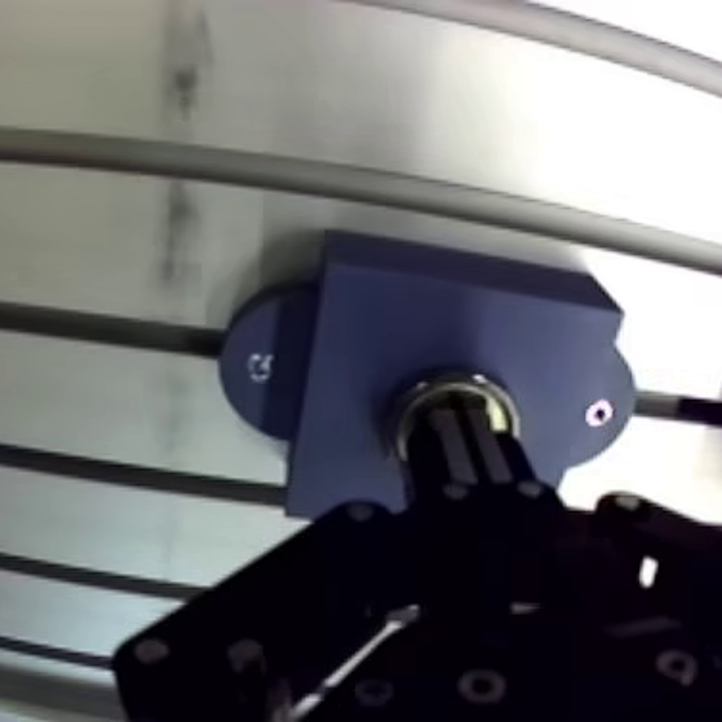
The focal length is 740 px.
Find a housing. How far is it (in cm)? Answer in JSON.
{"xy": [452, 346], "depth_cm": 17.5}
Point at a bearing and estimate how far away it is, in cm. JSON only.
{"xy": [454, 388], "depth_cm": 17.4}
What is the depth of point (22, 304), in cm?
20.2
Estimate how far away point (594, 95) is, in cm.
16.8
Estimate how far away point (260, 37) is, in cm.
16.1
